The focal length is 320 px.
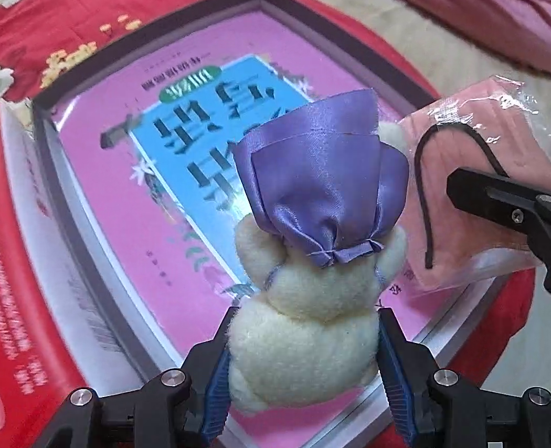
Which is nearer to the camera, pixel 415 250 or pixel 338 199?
pixel 338 199

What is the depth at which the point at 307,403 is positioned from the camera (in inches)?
3.67

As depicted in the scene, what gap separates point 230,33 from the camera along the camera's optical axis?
24.6cm

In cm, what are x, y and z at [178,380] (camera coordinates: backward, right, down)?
(-7.6, -2.7, 4.1)

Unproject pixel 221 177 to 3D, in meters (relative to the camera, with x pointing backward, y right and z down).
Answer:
(-0.192, -0.033, -0.028)

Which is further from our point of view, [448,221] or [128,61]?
[128,61]

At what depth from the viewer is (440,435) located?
0.056 meters

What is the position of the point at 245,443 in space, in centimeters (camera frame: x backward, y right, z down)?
(-13.4, -1.8, 10.8)

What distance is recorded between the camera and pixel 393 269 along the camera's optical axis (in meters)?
0.102

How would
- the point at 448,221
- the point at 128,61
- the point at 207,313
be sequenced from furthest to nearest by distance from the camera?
the point at 128,61 → the point at 207,313 → the point at 448,221

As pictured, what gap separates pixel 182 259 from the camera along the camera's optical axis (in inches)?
6.78

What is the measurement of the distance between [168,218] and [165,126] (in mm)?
69

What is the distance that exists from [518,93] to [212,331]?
0.616ft

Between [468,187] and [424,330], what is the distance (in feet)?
0.273

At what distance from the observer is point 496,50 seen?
0.278 metres

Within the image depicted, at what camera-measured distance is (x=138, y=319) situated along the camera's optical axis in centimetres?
15.6

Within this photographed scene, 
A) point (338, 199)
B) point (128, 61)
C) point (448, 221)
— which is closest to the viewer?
point (338, 199)

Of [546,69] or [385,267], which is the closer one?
[385,267]

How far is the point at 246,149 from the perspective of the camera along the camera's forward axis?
3.43 inches

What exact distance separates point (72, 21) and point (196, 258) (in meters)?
0.355

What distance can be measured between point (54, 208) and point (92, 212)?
0.107 ft

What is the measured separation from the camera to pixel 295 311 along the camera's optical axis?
0.090 metres

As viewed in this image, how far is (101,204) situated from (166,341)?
94 mm
